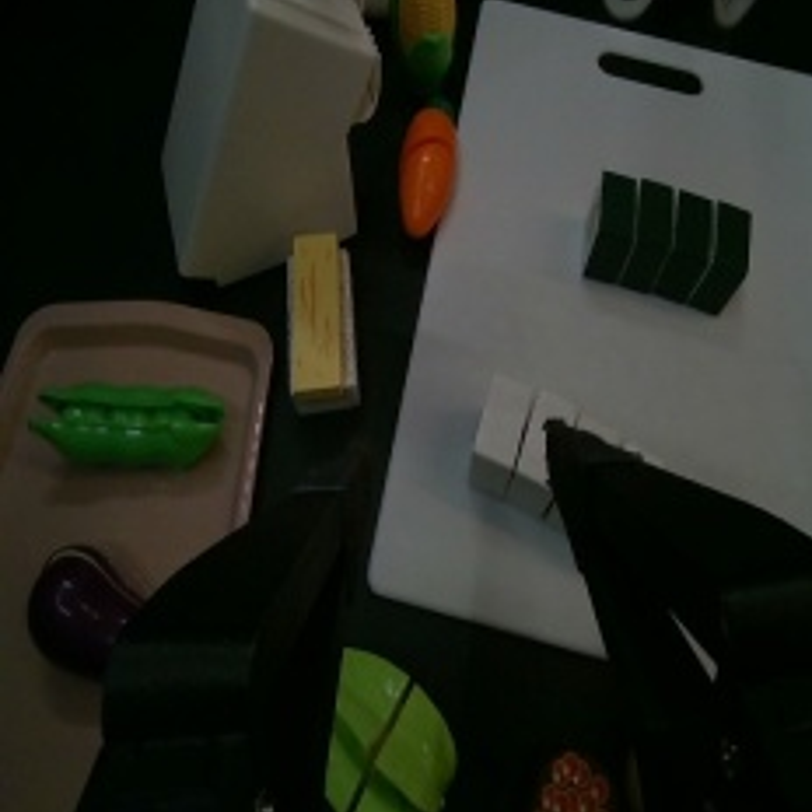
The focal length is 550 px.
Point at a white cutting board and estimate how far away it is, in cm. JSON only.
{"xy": [719, 411], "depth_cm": 33.5}
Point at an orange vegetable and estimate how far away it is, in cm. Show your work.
Position in the image: (425, 173)
Edges: (400, 175), (453, 175)
Span in the image = 453 - 400 = 53 px
Actual span ~ 3.4 cm
Depth = focal length * actual span / span in the image = 550 * 3.4 / 53 = 35.3 cm
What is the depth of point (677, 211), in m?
0.330
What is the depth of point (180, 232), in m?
0.339
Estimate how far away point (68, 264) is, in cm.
35.3
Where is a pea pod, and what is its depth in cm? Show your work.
Position in the image: (134, 421)
Edges: (33, 422), (218, 430)
Span in the image = sqrt((218 - 33)**2 + (430 - 422)**2) = 185 px
Actual span ~ 9.7 cm
Depth = focal length * actual span / span in the image = 550 * 9.7 / 185 = 28.8 cm
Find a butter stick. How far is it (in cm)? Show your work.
Position in the image: (323, 316)
Edges: (288, 325), (351, 321)
Span in the image = sqrt((351 - 288)**2 + (325 - 321)**2) = 63 px
Actual span ~ 3.5 cm
Depth = focal length * actual span / span in the image = 550 * 3.5 / 63 = 30.6 cm
